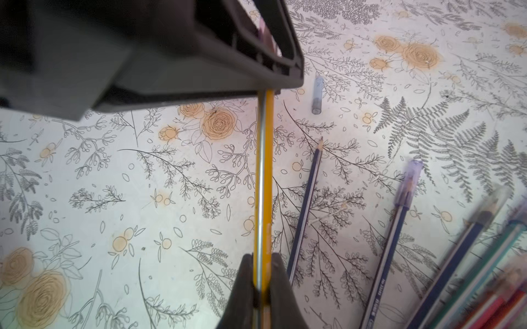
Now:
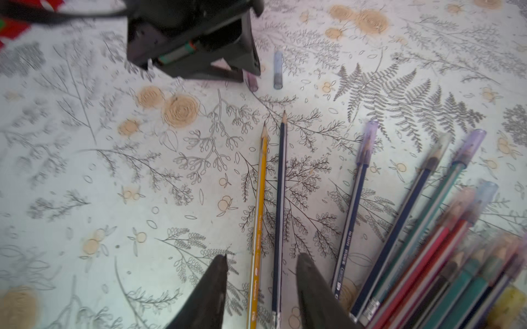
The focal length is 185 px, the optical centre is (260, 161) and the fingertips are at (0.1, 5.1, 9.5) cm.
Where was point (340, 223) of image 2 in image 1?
[371, 267]
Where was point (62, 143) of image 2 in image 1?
[108, 140]
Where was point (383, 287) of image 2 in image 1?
out of view
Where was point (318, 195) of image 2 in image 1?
[349, 231]
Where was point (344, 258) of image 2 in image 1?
[374, 309]
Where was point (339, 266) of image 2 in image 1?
[368, 316]
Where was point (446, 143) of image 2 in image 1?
[504, 197]
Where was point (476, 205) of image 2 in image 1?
out of view
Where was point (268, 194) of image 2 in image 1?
[295, 221]
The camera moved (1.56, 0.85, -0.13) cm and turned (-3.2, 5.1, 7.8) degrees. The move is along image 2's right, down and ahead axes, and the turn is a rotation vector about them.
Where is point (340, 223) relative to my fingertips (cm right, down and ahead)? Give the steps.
Same point in image 1: (371, 267)
Lens distortion: small
Corrected for the turn = (371, 267) rotated by (3.2, -5.1, -7.8) degrees = (359, 235)
Parallax in x = 359 - 340 = 19 px
Pixels from centre = 359 - 260 = 99 px
Depth = (focal length × move right - pixels from centre × move ahead) / parallax = (185 × 1.56 - 99 × (-0.13)) / 19 = (288.6 - (-12.87)) / 19 = 301.47 / 19 = 15.9 cm
Right of the camera ≈ 6.9 cm
Down from the camera ≈ 5.0 cm
From the fingertips = (right, down, depth) - fingertips = (6.9, 5.0, 15.9) - (0.1, 5.1, 9.5) = (6.8, -0.1, 6.4) cm
Between the fingers? no
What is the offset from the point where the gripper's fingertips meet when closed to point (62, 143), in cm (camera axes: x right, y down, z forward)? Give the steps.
Same point in image 1: (108, 140)
Lens distortion: small, but non-square pixels can throw off triangulation
Estimated depth ≈ 18.8 cm
Right of the camera ≈ -20.2 cm
Down from the camera ≈ -1.7 cm
From the fingertips = (right, down, depth) - fingertips = (-20.2, -1.7, 18.8) - (0.1, 5.1, 9.5) = (-20.3, -6.8, 9.3) cm
Between the fingers? no
